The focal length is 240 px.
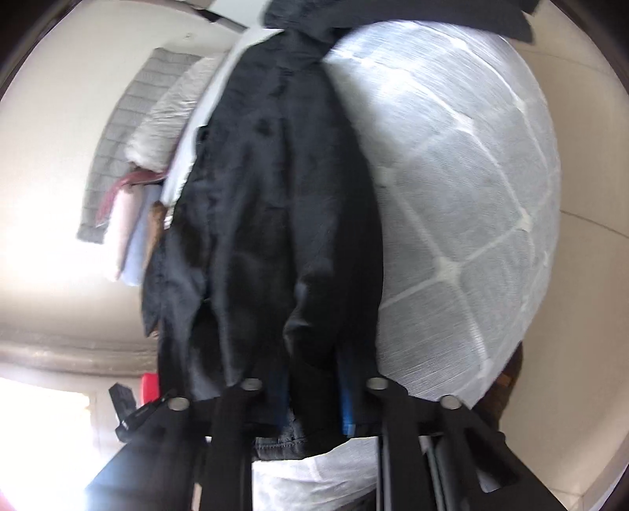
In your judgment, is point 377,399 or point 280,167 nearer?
point 377,399

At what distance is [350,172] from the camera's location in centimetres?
14.5

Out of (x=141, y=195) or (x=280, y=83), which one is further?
(x=141, y=195)

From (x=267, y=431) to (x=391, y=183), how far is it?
0.496 feet

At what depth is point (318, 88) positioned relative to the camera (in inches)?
7.59

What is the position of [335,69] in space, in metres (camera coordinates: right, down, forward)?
(0.023, -0.235, 0.201)

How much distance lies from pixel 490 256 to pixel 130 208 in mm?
1470

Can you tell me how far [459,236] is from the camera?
0.393 feet

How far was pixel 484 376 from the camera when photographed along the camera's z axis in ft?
0.32

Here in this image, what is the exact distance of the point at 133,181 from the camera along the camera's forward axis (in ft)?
3.46

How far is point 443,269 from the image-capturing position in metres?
0.12

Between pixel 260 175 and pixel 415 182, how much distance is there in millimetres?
156

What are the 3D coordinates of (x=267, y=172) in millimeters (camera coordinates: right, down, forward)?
(-47, -101, 218)

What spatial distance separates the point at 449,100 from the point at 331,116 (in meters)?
0.09

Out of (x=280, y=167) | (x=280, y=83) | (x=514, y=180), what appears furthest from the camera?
(x=280, y=83)

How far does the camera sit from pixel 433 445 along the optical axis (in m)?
0.06

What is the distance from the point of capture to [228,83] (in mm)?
375

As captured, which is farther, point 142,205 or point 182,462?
point 142,205

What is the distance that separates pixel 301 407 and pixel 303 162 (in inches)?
6.40

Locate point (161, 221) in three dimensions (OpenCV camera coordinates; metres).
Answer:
(-0.587, -0.208, 0.776)

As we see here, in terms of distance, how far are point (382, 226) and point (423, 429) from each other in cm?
12.1

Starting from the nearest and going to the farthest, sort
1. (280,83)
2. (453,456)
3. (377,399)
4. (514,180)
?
(453,456)
(377,399)
(514,180)
(280,83)

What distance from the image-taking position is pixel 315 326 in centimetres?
10.3
